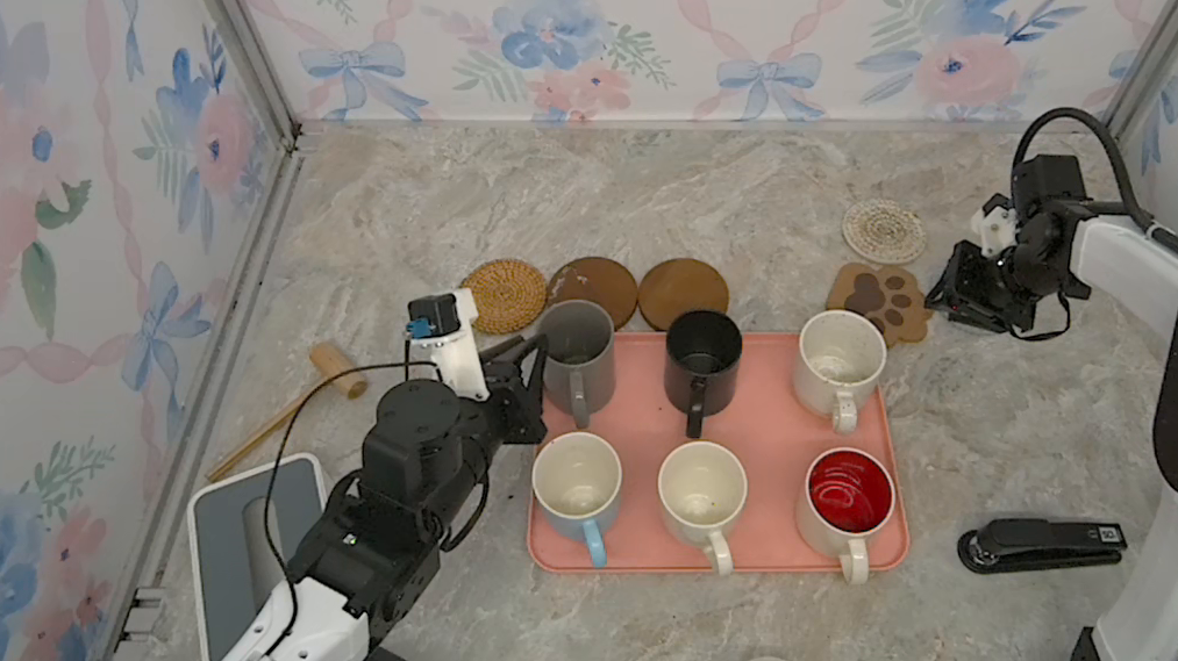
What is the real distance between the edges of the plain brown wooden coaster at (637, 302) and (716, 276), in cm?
10.3
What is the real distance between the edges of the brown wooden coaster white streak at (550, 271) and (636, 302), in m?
0.113
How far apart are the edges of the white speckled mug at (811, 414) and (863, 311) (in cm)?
12.1
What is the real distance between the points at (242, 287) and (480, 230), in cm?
31.1
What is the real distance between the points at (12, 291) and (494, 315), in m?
0.464
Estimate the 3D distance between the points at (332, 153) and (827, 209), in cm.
68.2
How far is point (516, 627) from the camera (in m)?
0.818
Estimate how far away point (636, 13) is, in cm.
112.7
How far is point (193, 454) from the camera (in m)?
0.948
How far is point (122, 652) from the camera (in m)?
0.823
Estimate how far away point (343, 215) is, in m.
1.129
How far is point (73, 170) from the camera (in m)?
0.826
